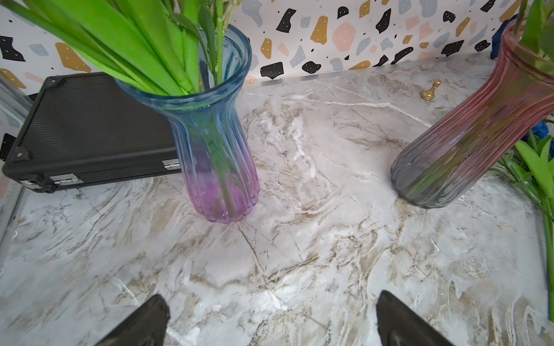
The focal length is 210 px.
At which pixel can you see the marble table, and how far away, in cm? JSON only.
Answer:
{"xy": [298, 248], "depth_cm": 30.2}

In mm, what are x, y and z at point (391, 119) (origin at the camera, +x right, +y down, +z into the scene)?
(244, -105, 456)

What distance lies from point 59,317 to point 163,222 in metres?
0.15

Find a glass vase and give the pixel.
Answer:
(215, 158)

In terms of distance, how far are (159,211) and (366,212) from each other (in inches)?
13.05

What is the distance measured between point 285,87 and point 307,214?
300 millimetres

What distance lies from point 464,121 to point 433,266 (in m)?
0.19

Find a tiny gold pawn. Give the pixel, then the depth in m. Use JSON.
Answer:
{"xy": [431, 89], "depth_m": 0.486}

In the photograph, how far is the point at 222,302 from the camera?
260mm

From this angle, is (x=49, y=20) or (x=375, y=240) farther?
(x=375, y=240)

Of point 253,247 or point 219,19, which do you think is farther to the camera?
point 253,247

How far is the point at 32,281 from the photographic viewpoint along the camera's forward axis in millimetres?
259

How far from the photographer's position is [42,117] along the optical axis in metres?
0.32

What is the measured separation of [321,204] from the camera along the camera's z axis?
1.122 feet

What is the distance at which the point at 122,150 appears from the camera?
29.9 centimetres

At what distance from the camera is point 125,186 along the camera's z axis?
1.109 feet

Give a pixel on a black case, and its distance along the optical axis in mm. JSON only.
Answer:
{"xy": [90, 130], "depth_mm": 315}

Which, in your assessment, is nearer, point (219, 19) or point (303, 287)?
point (219, 19)

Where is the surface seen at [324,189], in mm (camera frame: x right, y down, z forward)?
(82, 28, 358)

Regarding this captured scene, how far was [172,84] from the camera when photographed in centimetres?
15.3

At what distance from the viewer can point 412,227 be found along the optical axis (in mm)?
330
